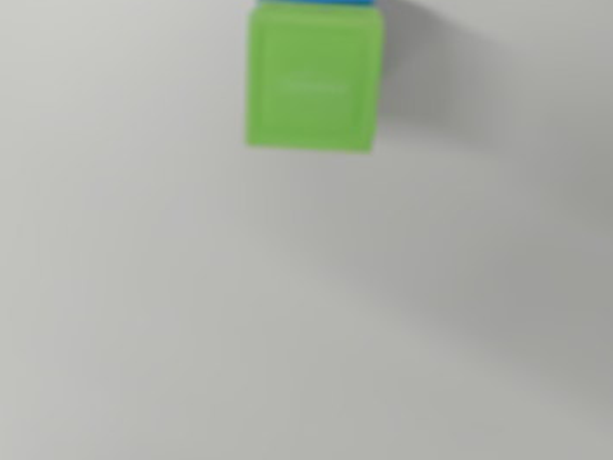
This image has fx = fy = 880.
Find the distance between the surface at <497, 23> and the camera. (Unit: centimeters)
44.7
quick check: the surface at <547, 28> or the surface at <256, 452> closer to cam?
surface at <547, 28>
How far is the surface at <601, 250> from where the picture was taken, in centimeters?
48.6
